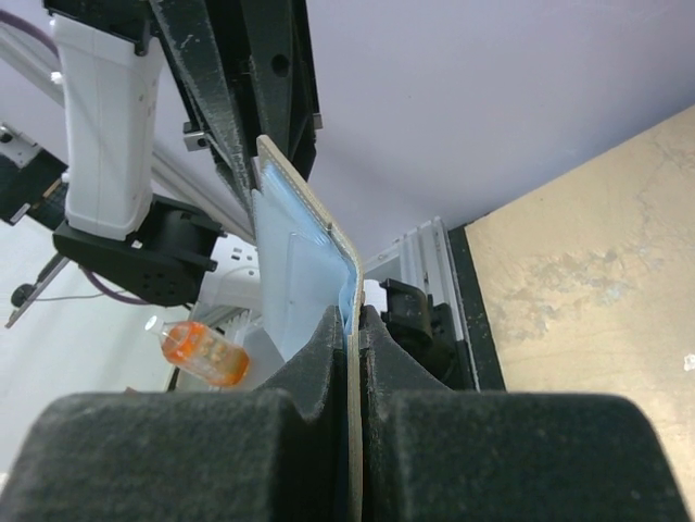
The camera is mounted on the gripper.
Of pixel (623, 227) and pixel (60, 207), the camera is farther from pixel (60, 207).
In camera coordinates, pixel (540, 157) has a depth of 0.663 metres.
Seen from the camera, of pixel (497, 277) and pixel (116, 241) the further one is pixel (497, 277).
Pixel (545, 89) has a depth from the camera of 0.591 metres.
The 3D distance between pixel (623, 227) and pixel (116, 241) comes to 0.566 metres.
